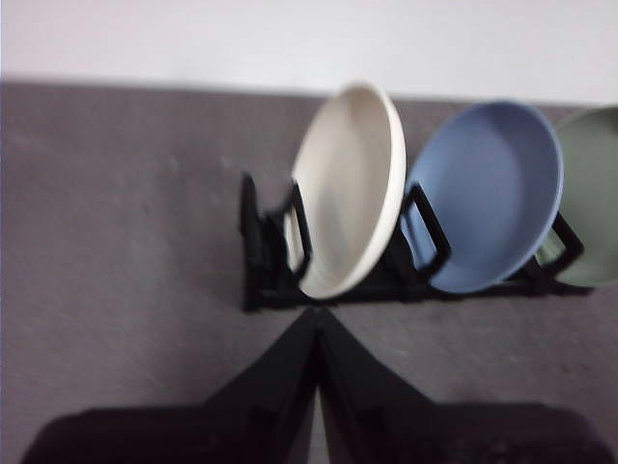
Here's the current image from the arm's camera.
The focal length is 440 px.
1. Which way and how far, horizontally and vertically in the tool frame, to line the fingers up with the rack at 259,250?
left by 5.6cm, then down by 9.4cm
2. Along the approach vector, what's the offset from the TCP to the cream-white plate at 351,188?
30.9cm
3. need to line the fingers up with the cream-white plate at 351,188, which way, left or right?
right
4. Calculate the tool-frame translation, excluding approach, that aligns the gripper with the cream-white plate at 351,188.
right by 3.3cm, then down by 3.8cm
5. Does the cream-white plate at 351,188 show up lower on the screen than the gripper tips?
no
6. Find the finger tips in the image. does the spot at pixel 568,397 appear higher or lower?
lower
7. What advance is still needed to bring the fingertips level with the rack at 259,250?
28.6cm
